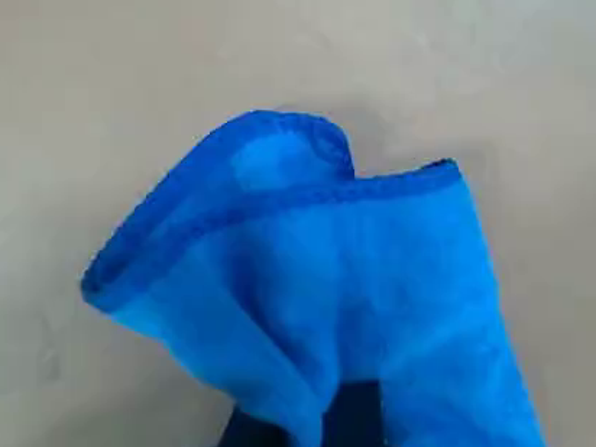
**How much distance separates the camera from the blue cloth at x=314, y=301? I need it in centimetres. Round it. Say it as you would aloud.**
fourteen centimetres

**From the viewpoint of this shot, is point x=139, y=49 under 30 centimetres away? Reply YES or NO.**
YES

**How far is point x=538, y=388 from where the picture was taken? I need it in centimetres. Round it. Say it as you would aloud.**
seventeen centimetres

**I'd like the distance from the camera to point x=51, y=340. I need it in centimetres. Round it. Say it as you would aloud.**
seventeen centimetres

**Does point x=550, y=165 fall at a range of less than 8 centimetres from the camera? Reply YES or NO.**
NO

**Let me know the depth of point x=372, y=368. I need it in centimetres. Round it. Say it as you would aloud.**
fourteen centimetres

